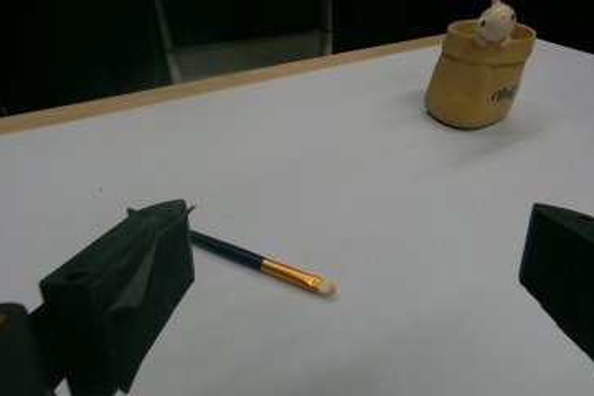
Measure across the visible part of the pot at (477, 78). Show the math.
Actual span ≈ 7.4 cm
Edges: (439, 58), (518, 86)
Span in the image = sqrt((518 - 439)^2 + (86 - 58)^2) = 84 px
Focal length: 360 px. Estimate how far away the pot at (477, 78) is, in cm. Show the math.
Distance from the camera = focal length * actual span / span in the image = 360 * 7.4 / 84 = 31.7 cm
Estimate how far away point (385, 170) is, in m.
0.282
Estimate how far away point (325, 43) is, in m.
1.686
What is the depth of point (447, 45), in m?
0.307
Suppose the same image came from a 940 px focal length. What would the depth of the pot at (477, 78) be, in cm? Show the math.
Distance from the camera = focal length * actual span / span in the image = 940 * 7.4 / 84 = 82.8 cm
